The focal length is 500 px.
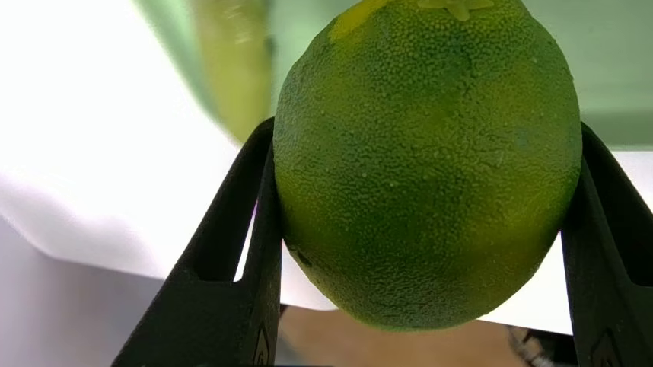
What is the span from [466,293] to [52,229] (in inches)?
20.76

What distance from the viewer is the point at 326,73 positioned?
9.1 centimetres

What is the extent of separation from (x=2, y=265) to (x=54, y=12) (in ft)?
1.342

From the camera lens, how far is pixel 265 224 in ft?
0.312

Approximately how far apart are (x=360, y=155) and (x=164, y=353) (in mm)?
42

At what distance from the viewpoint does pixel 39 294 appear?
1.976ft

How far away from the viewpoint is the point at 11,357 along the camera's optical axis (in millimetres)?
582

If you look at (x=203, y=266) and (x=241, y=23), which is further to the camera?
(x=241, y=23)

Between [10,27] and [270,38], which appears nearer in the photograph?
[270,38]

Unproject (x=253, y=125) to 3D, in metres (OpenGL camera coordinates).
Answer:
(-0.031, 0.025, -0.215)

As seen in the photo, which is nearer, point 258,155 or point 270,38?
point 258,155

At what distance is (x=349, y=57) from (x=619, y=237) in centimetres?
6.1

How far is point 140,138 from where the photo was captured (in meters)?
0.318

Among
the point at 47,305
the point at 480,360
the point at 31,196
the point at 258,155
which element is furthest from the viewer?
the point at 480,360

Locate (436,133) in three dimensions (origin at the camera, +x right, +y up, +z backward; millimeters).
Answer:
(18, 8, -79)

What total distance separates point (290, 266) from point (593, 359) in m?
0.271

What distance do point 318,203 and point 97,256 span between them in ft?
1.603

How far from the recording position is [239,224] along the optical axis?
9.8cm

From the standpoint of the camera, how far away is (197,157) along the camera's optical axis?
0.303m

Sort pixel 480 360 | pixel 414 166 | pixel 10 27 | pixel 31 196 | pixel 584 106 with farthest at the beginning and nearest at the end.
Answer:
pixel 480 360 > pixel 31 196 > pixel 10 27 > pixel 584 106 > pixel 414 166

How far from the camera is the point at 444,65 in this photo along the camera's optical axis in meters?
0.080

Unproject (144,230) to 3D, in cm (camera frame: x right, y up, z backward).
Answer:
(-14.6, -3.7, -41.9)

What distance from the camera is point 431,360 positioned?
70.70 inches
